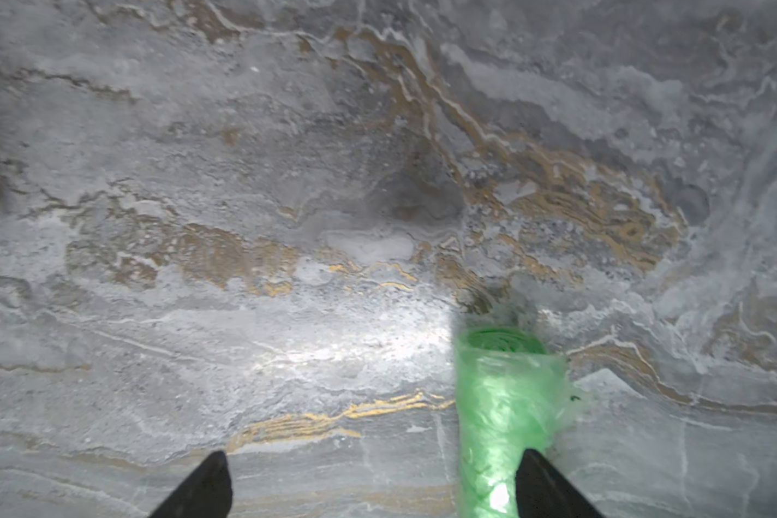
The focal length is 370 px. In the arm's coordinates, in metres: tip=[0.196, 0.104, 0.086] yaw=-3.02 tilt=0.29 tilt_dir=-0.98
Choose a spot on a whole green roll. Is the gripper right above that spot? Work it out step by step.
Whole green roll: pixel (510, 383)
Spot straight below the gripper: (401, 345)
Gap right in the picture ≈ 0.041 m
Gap up in the picture ≈ 0.005 m (measured in the arm's xy plane; from this camera angle, the point appears below the landing spot)
Picture right, in the arm's axes = (cos(yaw), sin(yaw)) = (cos(-3.02), sin(-3.02)) = (-0.993, -0.121)
Picture up, in the arm's axes = (-sin(yaw), cos(yaw)) = (0.121, -0.993)
Move = gap right * picture right + gap up * picture up = 0.041 * (-0.993, -0.121) + 0.005 * (0.121, -0.993) = (-0.040, -0.010) m
Goal = tip + move = (0.196, 0.104) + (-0.040, -0.010) = (0.156, 0.094) m
Distance to move = sqrt((-0.040)^2 + (-0.010)^2) = 0.041 m
Lined up (within 0.02 m)? 0.041 >= 0.02, so no
